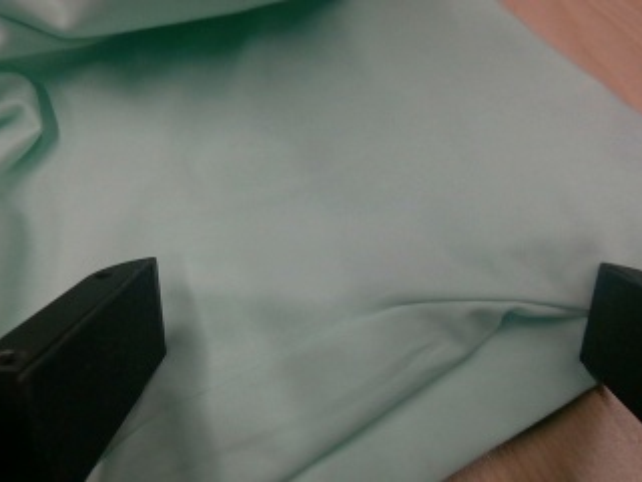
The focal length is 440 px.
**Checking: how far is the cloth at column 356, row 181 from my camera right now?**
0.100 m

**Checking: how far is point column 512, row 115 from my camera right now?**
0.110 m

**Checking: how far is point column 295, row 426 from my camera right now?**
0.076 m

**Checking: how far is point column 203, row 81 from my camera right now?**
0.120 m

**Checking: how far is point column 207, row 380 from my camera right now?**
0.081 m

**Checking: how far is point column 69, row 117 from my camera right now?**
0.115 m

